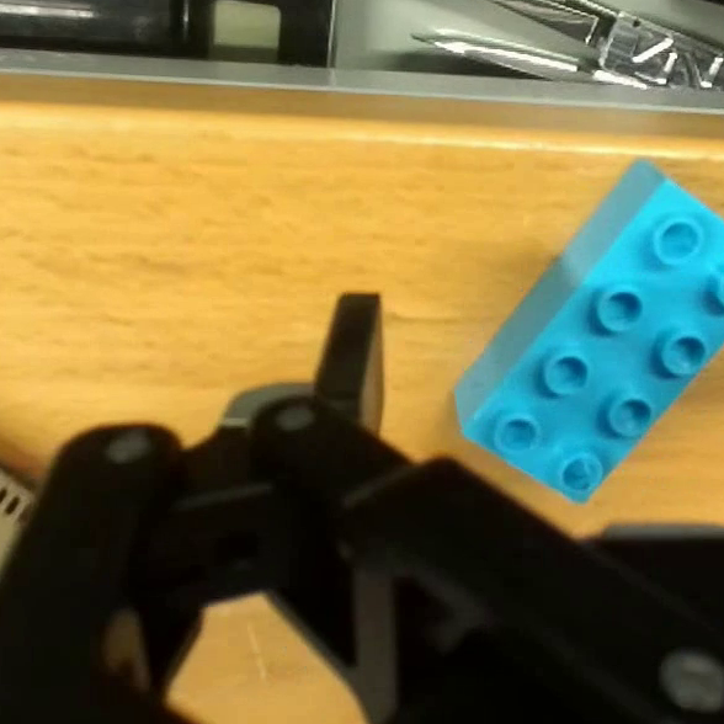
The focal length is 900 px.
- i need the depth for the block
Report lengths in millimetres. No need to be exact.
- 190 millimetres
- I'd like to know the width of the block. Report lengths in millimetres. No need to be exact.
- 39 millimetres
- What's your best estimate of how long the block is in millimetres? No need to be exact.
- 69 millimetres
